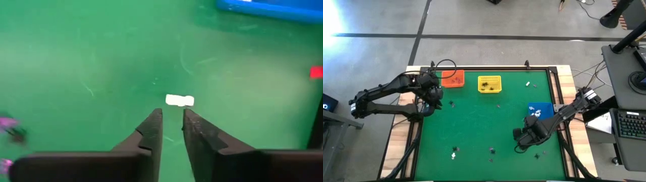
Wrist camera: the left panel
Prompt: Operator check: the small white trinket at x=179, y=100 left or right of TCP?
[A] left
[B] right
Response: B

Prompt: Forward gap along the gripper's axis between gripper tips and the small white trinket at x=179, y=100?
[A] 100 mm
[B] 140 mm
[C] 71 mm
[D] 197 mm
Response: A

